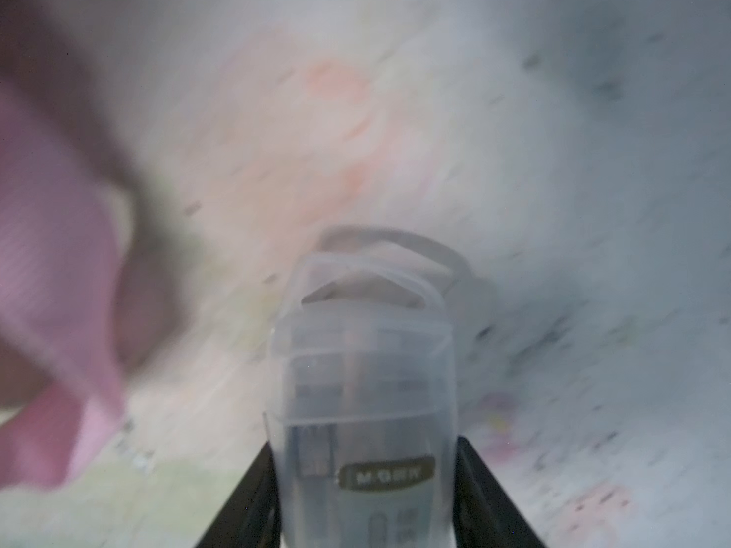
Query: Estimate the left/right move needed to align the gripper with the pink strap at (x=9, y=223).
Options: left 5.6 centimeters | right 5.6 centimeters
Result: left 5.6 centimeters
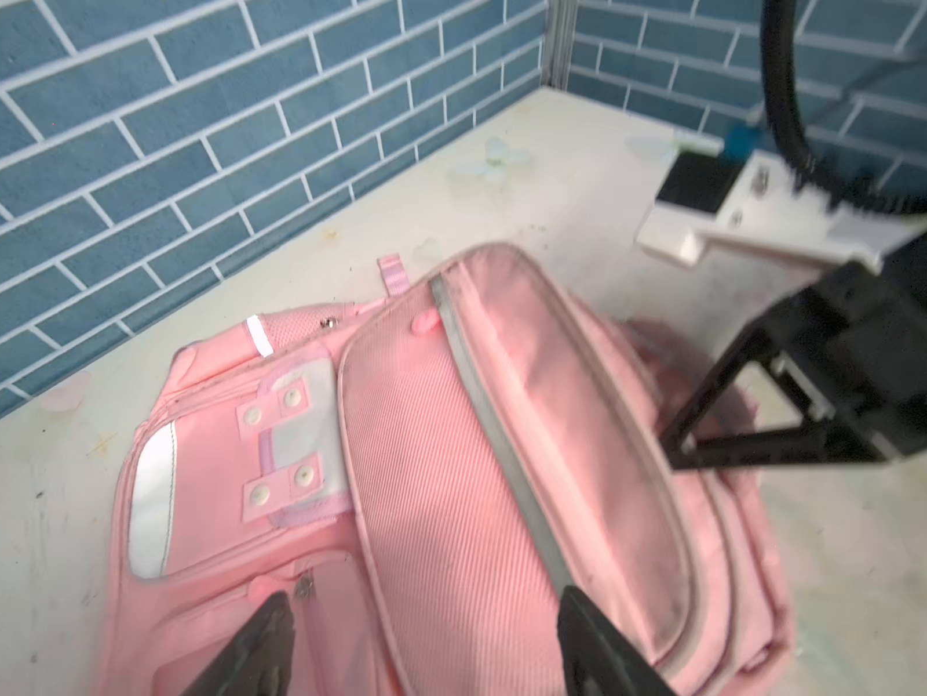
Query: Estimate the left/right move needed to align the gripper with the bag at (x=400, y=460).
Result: left 1.1 centimeters
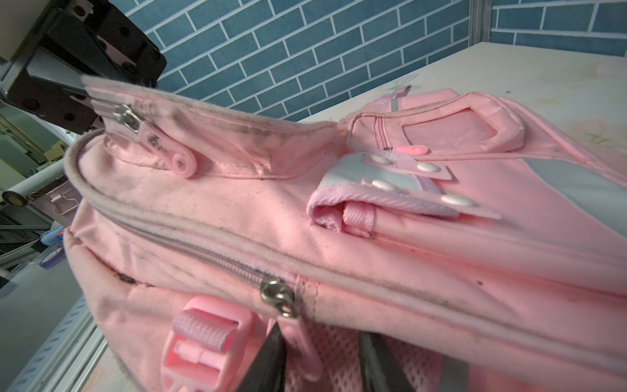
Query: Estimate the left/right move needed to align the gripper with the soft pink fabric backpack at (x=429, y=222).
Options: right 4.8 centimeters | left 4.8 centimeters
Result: right 4.8 centimeters
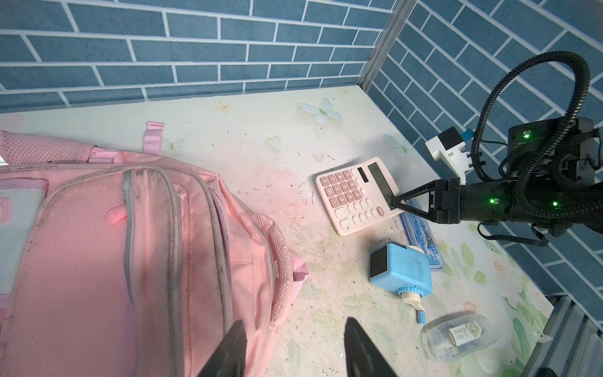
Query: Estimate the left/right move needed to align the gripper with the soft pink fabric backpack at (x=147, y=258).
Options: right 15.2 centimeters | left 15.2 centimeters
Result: left 15.2 centimeters
